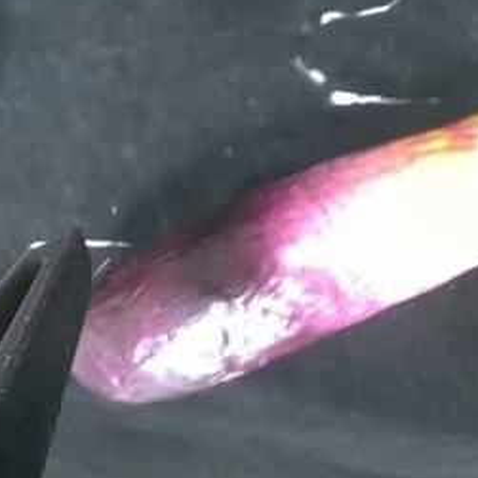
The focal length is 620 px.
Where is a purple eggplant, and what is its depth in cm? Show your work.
Pixel: (370, 240)
Opposite edges: (369, 150), (430, 287)
Apparent span = sqrt((430 - 369)^2 + (287 - 150)^2) = 150 px
Real span: about 3.1 cm
Depth = focal length * real span / apparent span = 620 * 3.1 / 150 = 12.8 cm
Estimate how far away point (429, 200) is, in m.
0.121
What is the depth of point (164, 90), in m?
0.149
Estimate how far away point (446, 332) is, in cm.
17.8
